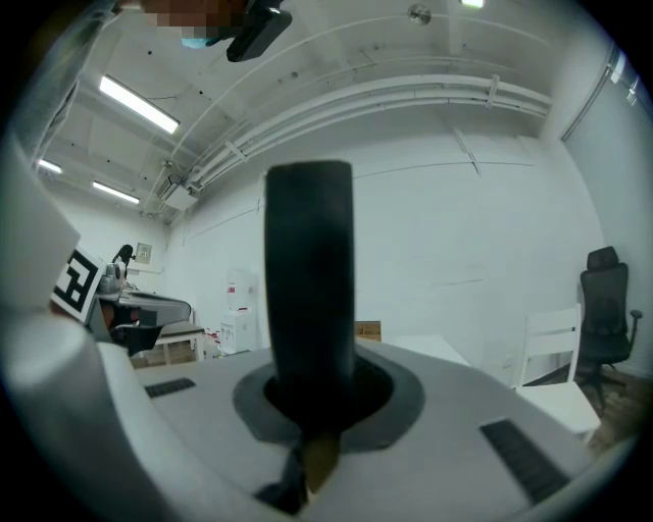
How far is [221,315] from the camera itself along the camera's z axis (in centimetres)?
138.4

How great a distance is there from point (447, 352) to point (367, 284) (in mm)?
752

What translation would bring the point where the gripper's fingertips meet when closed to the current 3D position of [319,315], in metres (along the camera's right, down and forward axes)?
(0.004, -0.033, -0.054)

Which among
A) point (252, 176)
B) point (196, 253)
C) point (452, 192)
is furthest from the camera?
point (196, 253)

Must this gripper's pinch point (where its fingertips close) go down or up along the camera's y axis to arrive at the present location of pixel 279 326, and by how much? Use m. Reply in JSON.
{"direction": "up", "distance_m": 0.028}

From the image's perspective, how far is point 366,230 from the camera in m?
1.320

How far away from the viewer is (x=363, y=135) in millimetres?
1554

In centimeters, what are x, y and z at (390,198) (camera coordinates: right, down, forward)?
(55.6, -55.4, 129.4)

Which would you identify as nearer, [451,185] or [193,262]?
[451,185]

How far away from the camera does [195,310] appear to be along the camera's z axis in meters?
2.124

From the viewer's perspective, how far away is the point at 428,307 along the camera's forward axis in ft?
3.355

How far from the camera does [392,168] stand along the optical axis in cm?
133.7

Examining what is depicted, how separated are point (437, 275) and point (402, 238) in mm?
408

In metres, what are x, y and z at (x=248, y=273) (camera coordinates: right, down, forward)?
(-0.904, 0.165, 1.603)

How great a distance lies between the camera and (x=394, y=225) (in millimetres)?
1236

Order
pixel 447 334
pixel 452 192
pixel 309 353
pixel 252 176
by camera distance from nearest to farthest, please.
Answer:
1. pixel 309 353
2. pixel 447 334
3. pixel 452 192
4. pixel 252 176

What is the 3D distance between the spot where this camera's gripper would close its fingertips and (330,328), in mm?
61

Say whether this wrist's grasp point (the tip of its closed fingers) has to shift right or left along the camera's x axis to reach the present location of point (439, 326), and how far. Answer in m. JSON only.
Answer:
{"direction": "right", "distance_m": 0.838}

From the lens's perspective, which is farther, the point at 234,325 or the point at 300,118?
the point at 300,118

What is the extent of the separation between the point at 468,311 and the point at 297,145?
277.9 centimetres

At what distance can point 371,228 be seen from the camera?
1304 mm

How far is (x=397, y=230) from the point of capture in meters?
1.220

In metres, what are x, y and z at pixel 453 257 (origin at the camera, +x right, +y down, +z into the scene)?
(0.974, -0.013, 1.015)

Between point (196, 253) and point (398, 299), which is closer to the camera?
point (398, 299)

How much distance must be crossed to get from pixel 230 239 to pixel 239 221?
0.289 m

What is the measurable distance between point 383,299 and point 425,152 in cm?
152.9

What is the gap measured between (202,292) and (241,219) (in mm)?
1398
